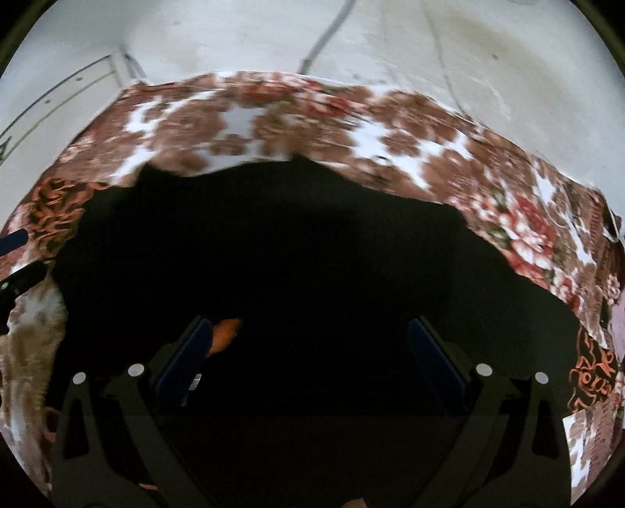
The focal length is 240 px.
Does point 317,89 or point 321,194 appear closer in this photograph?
point 321,194

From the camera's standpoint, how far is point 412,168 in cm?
38.2

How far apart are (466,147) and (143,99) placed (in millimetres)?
885

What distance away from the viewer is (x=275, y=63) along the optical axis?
19.09 inches

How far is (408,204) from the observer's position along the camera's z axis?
0.956 feet

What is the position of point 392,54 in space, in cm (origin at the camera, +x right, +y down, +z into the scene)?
(18.7, -46.1, 39.0)

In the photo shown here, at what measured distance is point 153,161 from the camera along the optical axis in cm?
36.2

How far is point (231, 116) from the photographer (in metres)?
0.425

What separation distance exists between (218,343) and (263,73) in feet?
2.103

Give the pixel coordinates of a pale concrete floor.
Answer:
(234, 35)

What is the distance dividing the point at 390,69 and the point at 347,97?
13.6 centimetres

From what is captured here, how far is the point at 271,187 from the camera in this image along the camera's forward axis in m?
0.300

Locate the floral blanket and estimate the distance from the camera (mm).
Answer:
(390, 133), 423 mm

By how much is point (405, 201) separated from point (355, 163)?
13.7cm

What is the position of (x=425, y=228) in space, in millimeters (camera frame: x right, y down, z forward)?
(141, -31, 273)

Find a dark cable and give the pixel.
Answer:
(326,34)

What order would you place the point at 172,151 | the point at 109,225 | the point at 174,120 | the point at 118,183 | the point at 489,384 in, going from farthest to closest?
1. the point at 174,120
2. the point at 172,151
3. the point at 118,183
4. the point at 109,225
5. the point at 489,384

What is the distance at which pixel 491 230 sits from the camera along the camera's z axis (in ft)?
1.108

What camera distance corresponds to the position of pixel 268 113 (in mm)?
427

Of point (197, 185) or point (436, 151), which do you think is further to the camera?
point (436, 151)
